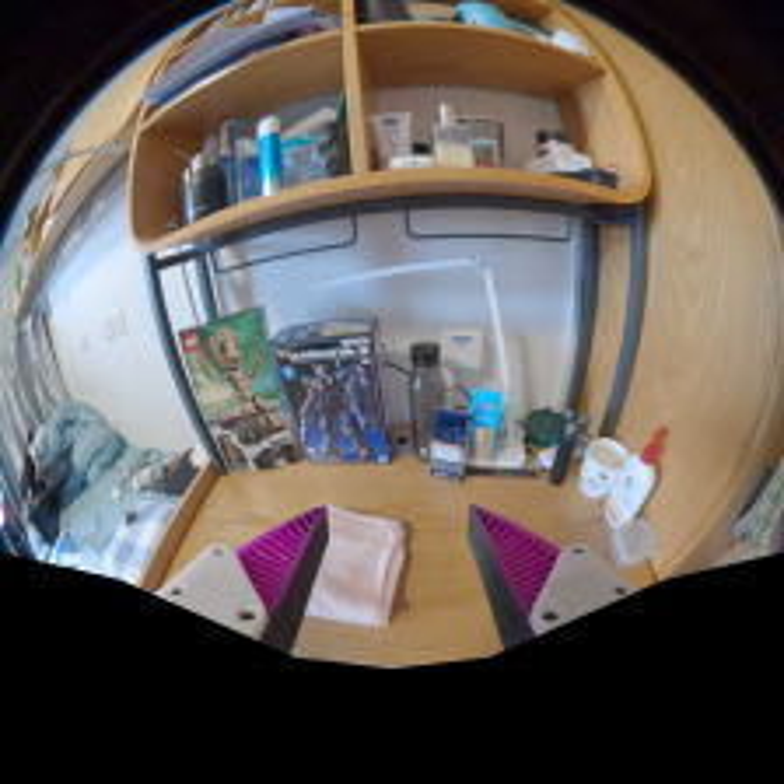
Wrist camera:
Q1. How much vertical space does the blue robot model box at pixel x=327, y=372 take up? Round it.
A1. ~31 cm

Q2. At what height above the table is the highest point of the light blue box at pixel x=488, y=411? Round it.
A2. ~18 cm

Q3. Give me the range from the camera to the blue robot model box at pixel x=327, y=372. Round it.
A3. ~55 cm

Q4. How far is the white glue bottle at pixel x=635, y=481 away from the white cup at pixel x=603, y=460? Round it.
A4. ~10 cm

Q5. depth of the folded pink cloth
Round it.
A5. ~45 cm

